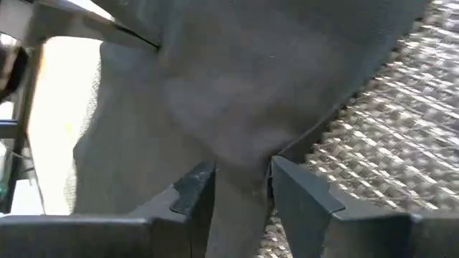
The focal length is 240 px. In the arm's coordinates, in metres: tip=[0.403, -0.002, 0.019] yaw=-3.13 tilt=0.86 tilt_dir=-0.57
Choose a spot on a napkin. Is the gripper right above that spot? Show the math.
Napkin: pixel (240, 168)
Where the gripper would land: (269, 167)
Offset right in the image ≈ -0.018 m
Offset up in the image ≈ -0.002 m
Image right, in the arm's axes = (cos(yaw), sin(yaw)) = (cos(-3.13), sin(-3.13)) = (-1.000, -0.012)
Image up, in the arm's axes = (-sin(yaw), cos(yaw)) = (0.012, -1.000)
Move = offset right × image right + offset up × image up = -0.018 × (-1.000, -0.012) + (-0.002) × (0.012, -1.000) = (0.018, 0.002) m
Target = tip + move = (0.403, -0.002) + (0.018, 0.002) = (0.421, 0.000) m
Length of the move = √(0.018² + 0.002²) = 0.018 m
Lined up (within 0.02 m)? 0.018 < 0.02, so yes
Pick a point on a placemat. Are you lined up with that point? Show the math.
Placemat: pixel (388, 143)
Where the gripper would land: (269, 167)
Offset right in the image ≈ 0.050 m
Offset up in the image ≈ 0.012 m
Image right, in the arm's axes = (cos(yaw), sin(yaw)) = (cos(-3.13), sin(-3.13)) = (-1.000, -0.012)
Image up, in the arm's axes = (-sin(yaw), cos(yaw)) = (0.012, -1.000)
Move = offset right × image right + offset up × image up = 0.050 × (-1.000, -0.012) + 0.012 × (0.012, -1.000) = (-0.050, -0.013) m
Target = tip + move = (0.403, -0.002) + (-0.050, -0.013) = (0.353, -0.015) m
Length of the move = √((-0.050)² + (-0.013)²) = 0.052 m
Lined up (within 0.02 m)? 0.052 ≥ 0.02, so no
